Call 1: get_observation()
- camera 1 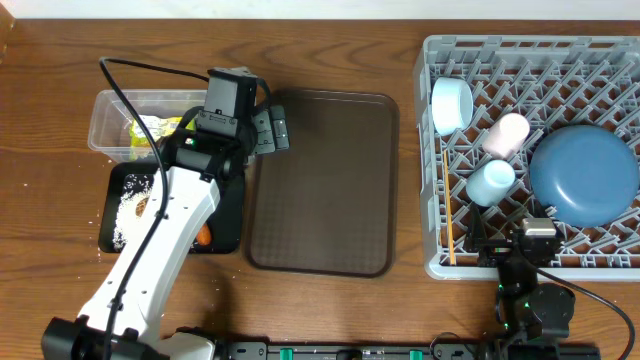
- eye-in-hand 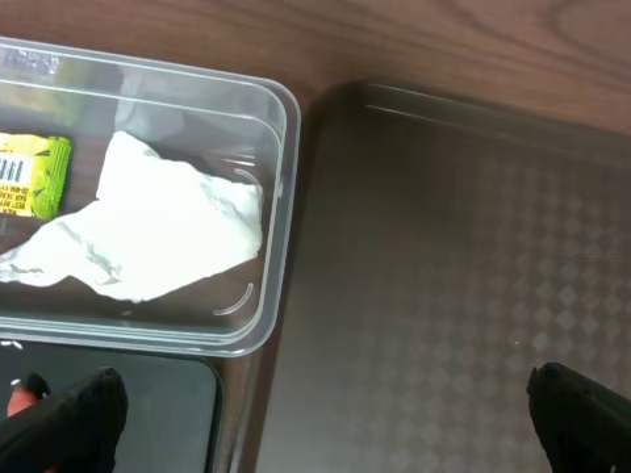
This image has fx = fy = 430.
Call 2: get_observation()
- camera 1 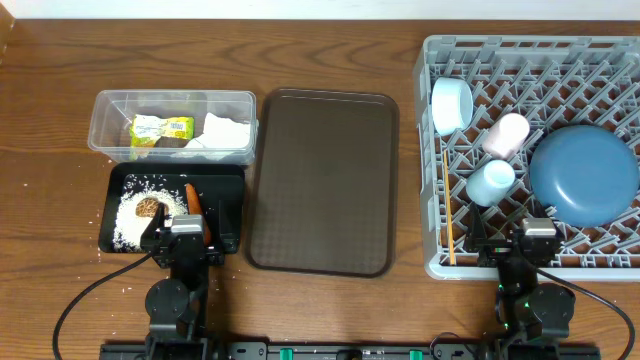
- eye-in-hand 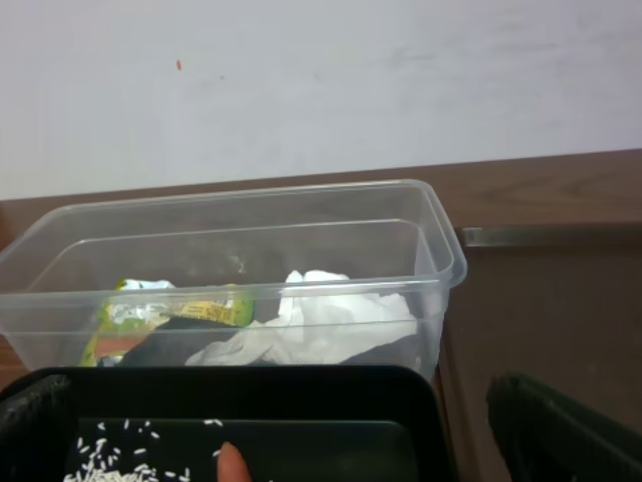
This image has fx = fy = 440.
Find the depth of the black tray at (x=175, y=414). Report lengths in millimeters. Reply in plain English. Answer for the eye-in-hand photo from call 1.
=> It's 265 mm away.
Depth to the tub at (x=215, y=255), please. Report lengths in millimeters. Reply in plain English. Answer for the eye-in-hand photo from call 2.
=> Roughly 388 mm.
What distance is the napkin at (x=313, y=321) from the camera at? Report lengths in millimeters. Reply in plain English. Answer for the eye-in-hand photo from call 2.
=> 271 mm, roughly.
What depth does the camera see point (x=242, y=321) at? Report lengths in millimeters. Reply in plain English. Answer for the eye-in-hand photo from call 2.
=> 275 mm or so.
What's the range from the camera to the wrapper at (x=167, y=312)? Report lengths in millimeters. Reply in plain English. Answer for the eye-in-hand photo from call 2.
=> Close to 270 mm.
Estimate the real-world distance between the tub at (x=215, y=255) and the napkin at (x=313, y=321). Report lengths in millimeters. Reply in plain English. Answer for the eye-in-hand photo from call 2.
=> ~153 mm
